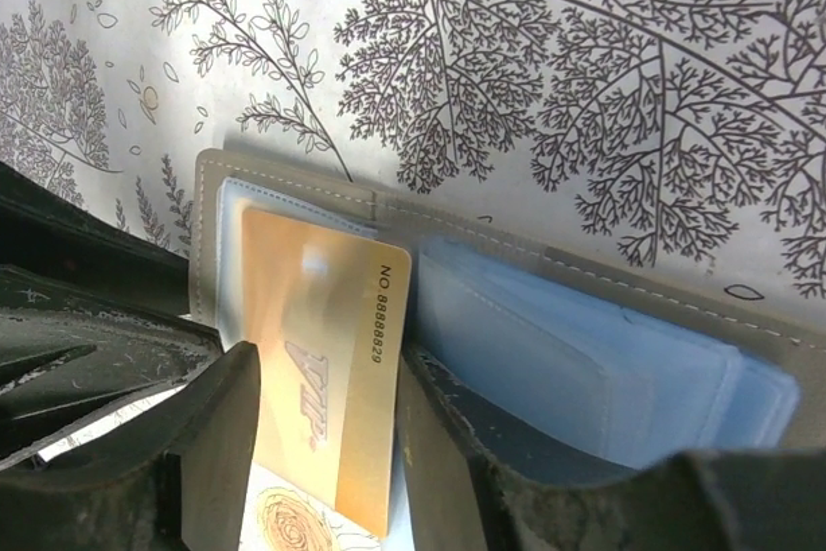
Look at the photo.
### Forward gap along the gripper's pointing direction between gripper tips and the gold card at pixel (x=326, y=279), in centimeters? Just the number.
1.3

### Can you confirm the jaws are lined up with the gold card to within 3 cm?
yes

